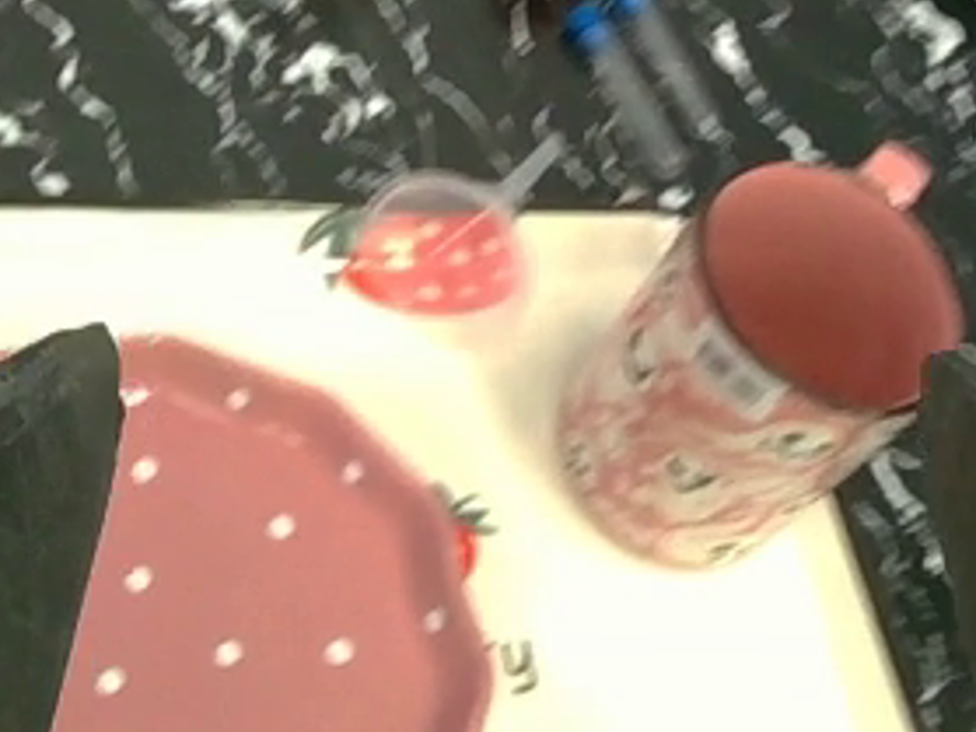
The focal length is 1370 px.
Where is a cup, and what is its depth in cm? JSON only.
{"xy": [760, 366], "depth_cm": 36.2}
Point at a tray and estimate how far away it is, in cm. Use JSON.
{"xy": [690, 723], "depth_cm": 42.3}
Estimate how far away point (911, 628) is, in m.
0.47
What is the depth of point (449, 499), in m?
0.44
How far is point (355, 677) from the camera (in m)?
0.39
